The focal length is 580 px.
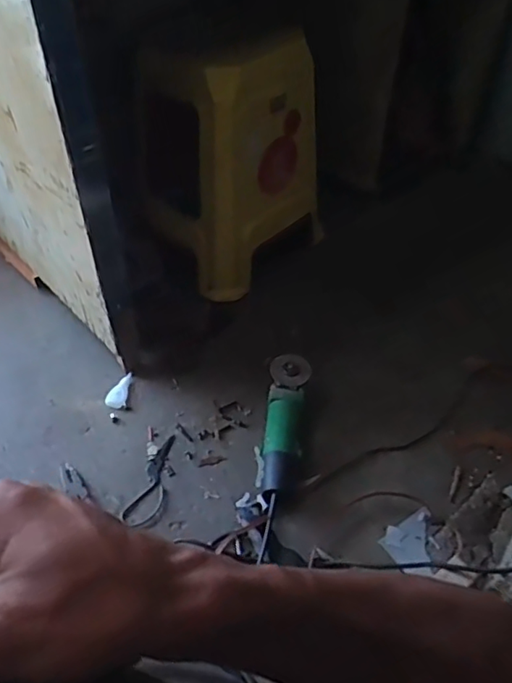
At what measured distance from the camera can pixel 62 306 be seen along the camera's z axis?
1189mm

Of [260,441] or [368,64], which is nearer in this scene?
[260,441]

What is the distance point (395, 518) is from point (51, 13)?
2.849 ft

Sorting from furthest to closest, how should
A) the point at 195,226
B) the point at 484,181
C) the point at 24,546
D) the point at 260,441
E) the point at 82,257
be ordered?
1. the point at 484,181
2. the point at 195,226
3. the point at 260,441
4. the point at 82,257
5. the point at 24,546

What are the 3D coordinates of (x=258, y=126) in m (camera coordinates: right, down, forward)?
(0.004, -0.395, 1.053)

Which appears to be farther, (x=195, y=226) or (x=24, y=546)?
(x=195, y=226)

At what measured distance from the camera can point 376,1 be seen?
1084mm

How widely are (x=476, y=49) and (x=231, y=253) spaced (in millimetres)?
747

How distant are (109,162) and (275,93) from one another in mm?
365

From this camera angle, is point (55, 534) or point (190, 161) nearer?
point (55, 534)

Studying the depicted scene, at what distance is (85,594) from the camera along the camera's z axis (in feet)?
0.68

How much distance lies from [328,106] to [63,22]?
28.54 inches

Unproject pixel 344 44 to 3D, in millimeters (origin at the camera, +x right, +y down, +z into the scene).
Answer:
(176, -596, 1160)

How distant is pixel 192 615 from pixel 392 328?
97.2 cm

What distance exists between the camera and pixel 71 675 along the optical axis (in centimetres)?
21.5

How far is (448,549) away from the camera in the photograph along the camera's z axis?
0.94m

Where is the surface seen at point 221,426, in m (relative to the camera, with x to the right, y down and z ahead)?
(-0.063, 0.152, 1.043)

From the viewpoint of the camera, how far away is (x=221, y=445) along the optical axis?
1.02 meters

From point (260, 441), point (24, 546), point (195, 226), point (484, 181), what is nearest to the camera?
point (24, 546)

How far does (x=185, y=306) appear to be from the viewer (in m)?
1.24

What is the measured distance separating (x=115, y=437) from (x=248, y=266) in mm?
443

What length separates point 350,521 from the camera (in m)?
0.95

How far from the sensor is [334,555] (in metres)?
0.91
